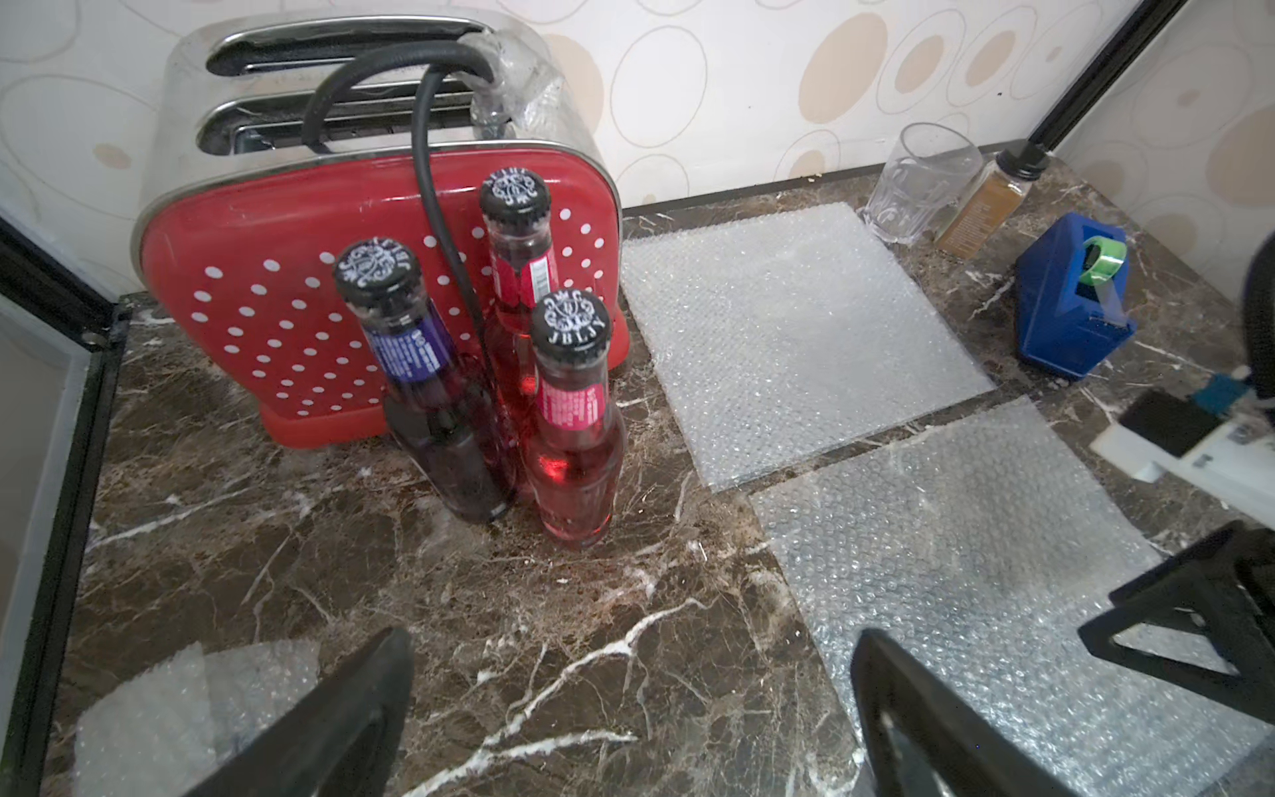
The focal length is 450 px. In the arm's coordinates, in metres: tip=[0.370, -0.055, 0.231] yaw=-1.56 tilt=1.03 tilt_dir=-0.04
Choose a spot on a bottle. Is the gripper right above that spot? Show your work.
Bottle: pixel (440, 408)
Going straight down, the gripper lands at: (603, 679)
Error right in the picture ~ -0.082 m
Error up in the picture ~ 0.098 m
Picture right, in the arm's axes = (cos(yaw), sin(yaw)) = (cos(-1.56), sin(-1.56)) = (0.011, -1.000)
Picture up, in the arm's axes = (-sin(yaw), cos(yaw)) = (1.000, 0.011)
Move = error right * picture right + error up * picture up = -0.082 * (0.011, -1.000) + 0.098 * (1.000, 0.011) = (0.097, 0.083) m
New position = tip + move = (0.370, -0.055) + (0.097, 0.083) = (0.467, 0.028) m
Length of the move = sqrt(0.097**2 + 0.083**2) = 0.128 m
Lined up (within 0.02 m)? 0.128 >= 0.02, so no
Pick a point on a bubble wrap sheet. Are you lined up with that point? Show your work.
Bubble wrap sheet: pixel (963, 540)
Going straight down, the gripper lands at: (603, 679)
Error right in the picture ~ 0.281 m
Error up in the picture ~ 0.087 m
Picture right, in the arm's axes = (cos(yaw), sin(yaw)) = (cos(-1.56), sin(-1.56)) = (0.011, -1.000)
Picture up, in the arm's axes = (-sin(yaw), cos(yaw)) = (1.000, 0.011)
Move = error right * picture right + error up * picture up = 0.281 * (0.011, -1.000) + 0.087 * (1.000, 0.011) = (0.090, -0.280) m
New position = tip + move = (0.370, -0.055) + (0.090, -0.280) = (0.460, -0.335) m
Length of the move = sqrt(0.090**2 + (-0.280)**2) = 0.294 m
Lined up (within 0.02 m)? 0.294 >= 0.02, so no
